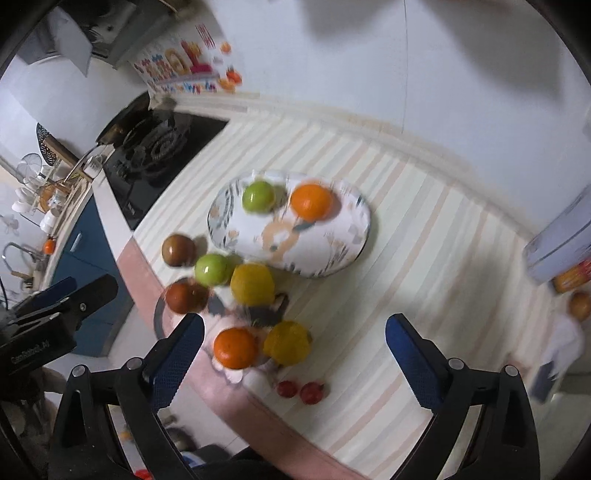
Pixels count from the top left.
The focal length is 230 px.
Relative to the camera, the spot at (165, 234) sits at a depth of 0.451 meters.
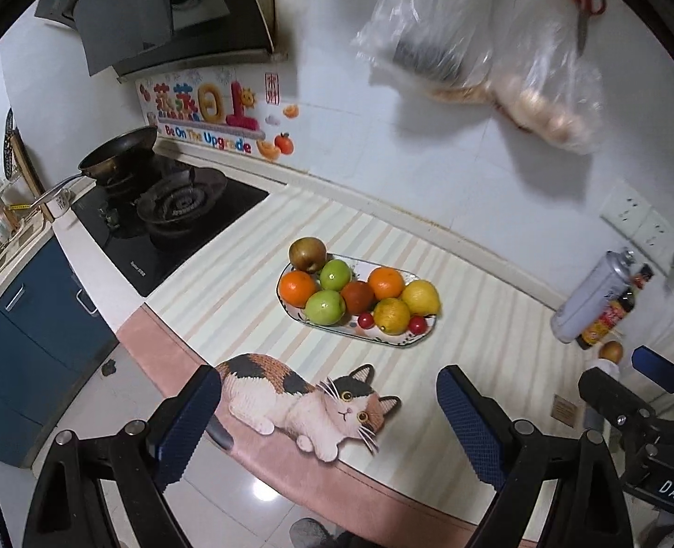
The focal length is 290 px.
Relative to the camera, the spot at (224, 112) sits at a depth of 0.682 meters.
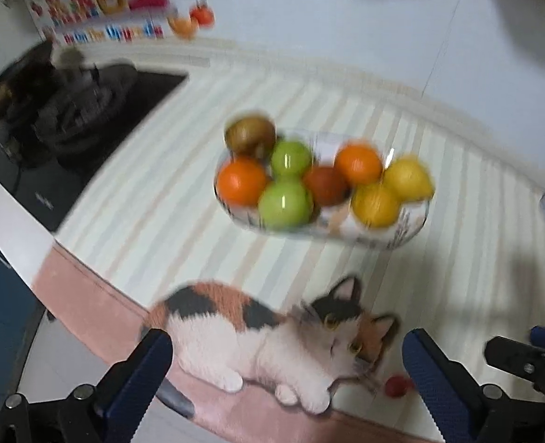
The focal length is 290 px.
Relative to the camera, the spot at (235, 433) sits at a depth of 0.246 meters.
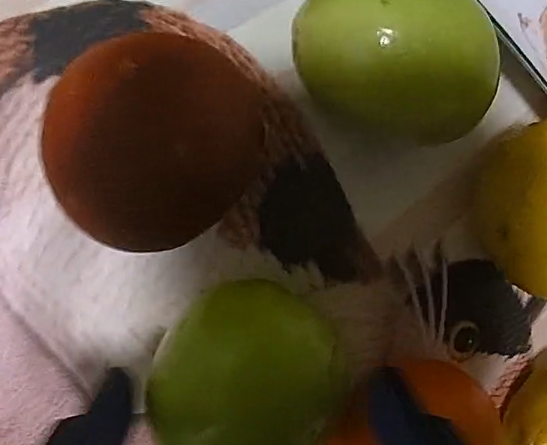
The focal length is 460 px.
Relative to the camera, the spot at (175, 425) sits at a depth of 0.099 meters.
